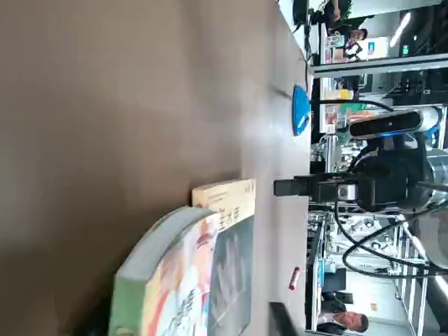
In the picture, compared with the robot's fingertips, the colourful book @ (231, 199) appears higher.
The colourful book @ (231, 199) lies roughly 23 centimetres from the fingertips.
